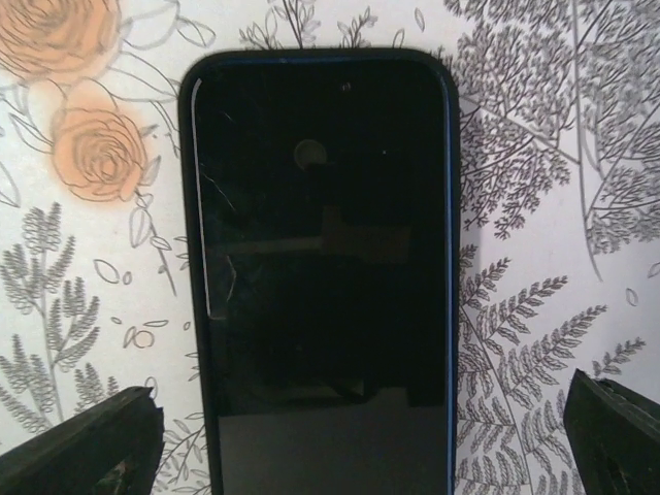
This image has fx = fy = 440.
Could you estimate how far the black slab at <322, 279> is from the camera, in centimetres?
I'd estimate 13 cm.

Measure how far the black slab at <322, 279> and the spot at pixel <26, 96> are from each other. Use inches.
Looks like 4 in.

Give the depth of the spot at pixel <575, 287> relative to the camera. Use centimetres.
Its depth is about 14 cm.

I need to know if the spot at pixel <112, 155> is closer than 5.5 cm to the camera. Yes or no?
no

